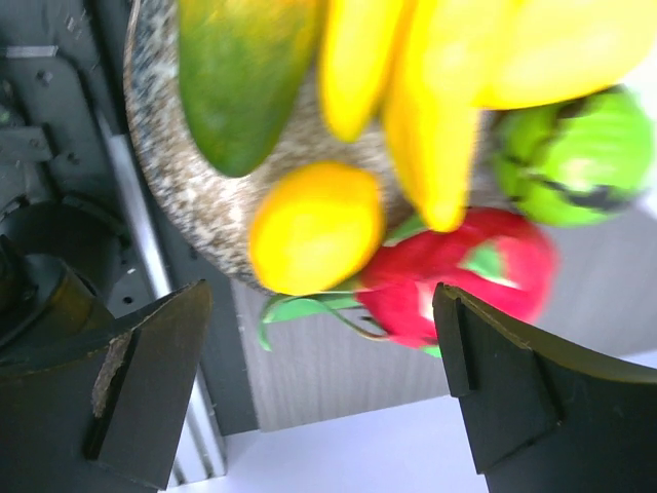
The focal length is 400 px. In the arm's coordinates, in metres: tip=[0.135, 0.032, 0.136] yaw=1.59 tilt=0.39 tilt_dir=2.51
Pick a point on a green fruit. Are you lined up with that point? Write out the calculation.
Green fruit: pixel (244, 50)
Spot straight below the gripper: (296, 221)
Gap right in the picture ≈ -0.017 m
Gap up in the picture ≈ 0.076 m
Picture right, in the arm's axes = (cos(yaw), sin(yaw)) = (cos(1.59), sin(1.59)) = (-0.019, 1.000)
Picture up, in the arm's axes = (-sin(yaw), cos(yaw)) = (-1.000, -0.019)
Move = gap right × picture right + gap up × picture up = -0.017 × (-0.019, 1.000) + 0.076 × (-1.000, -0.019) = (-0.076, -0.018) m
New position = tip + move = (0.135, 0.032) + (-0.076, -0.018) = (0.059, 0.014) m
Length of the move = √((-0.076)² + (-0.018)²) = 0.078 m
Lined up (within 0.02 m)? 0.078 ≥ 0.02, so no
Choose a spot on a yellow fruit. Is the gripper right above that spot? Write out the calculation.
Yellow fruit: pixel (318, 226)
Spot straight below the gripper: (296, 221)
Gap right in the picture ≈ 0.011 m
Gap up in the picture ≈ -0.002 m
Picture right, in the arm's axes = (cos(yaw), sin(yaw)) = (cos(1.59), sin(1.59)) = (-0.019, 1.000)
Picture up, in the arm's axes = (-sin(yaw), cos(yaw)) = (-1.000, -0.019)
Move = gap right × picture right + gap up × picture up = 0.011 × (-0.019, 1.000) + (-0.002) × (-1.000, -0.019) = (0.002, 0.011) m
New position = tip + move = (0.135, 0.032) + (0.002, 0.011) = (0.137, 0.043) m
Length of the move = √(0.002² + 0.011²) = 0.011 m
Lined up (within 0.02 m)? 0.011 < 0.02, so yes
